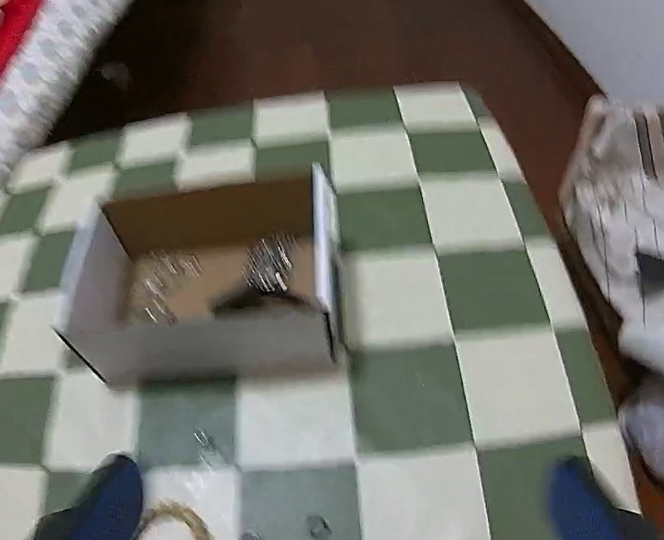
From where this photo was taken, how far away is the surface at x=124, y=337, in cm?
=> 28.9
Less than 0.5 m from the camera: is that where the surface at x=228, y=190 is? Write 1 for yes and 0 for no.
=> 1
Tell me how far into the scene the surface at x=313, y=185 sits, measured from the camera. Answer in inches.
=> 13.9
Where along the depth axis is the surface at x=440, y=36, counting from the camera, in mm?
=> 1442
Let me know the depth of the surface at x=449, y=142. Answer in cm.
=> 45.7
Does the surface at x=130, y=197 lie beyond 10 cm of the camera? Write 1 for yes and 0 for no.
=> 1
